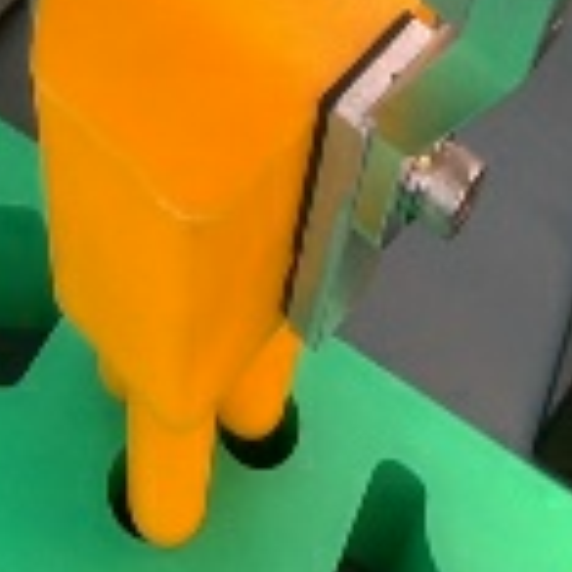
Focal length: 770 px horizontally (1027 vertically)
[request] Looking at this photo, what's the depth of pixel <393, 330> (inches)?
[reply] 11 in
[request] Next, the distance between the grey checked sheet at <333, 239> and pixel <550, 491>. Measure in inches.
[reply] Not found
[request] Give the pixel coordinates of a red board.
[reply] Not in this picture
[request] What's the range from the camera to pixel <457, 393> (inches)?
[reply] 11 in
